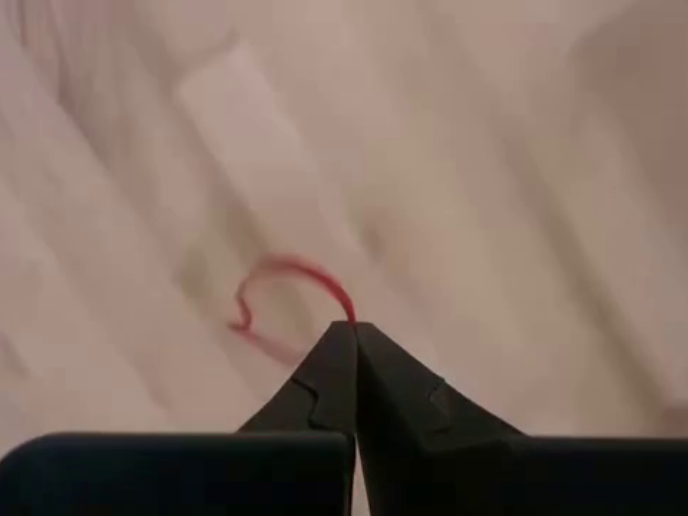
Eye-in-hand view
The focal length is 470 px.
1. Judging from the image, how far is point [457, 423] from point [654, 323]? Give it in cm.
Approximately 25 centimetres
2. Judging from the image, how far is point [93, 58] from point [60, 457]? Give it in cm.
Approximately 24 centimetres
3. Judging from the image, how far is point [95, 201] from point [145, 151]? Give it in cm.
Approximately 4 centimetres
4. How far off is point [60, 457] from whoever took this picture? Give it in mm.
Approximately 33 millimetres
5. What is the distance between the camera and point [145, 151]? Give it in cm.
Approximately 22 centimetres
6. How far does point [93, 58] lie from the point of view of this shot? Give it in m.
Approximately 0.22 metres
